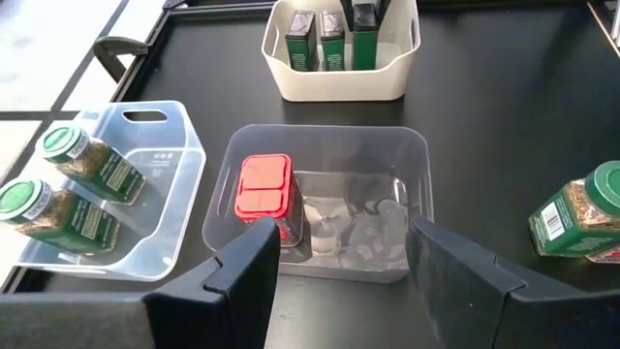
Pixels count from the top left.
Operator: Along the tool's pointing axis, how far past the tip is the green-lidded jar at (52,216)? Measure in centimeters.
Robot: 16.0 cm.
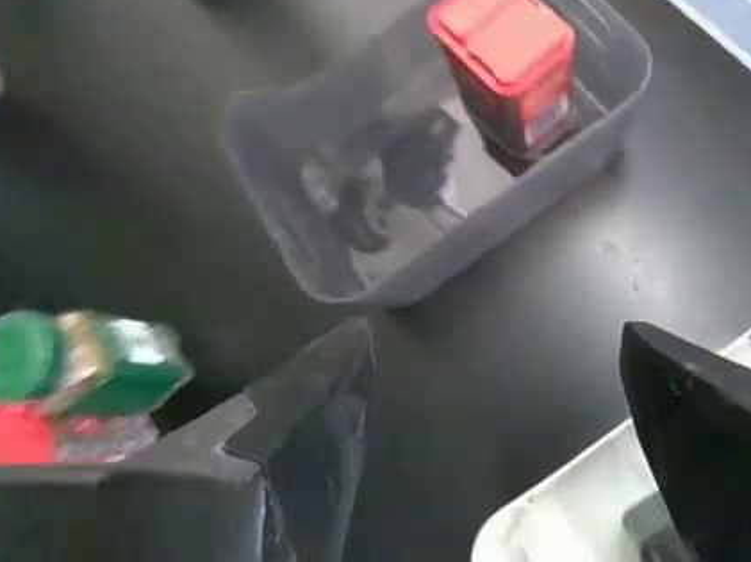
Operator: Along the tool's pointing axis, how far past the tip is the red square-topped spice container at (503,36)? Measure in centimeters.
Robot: 22.0 cm.
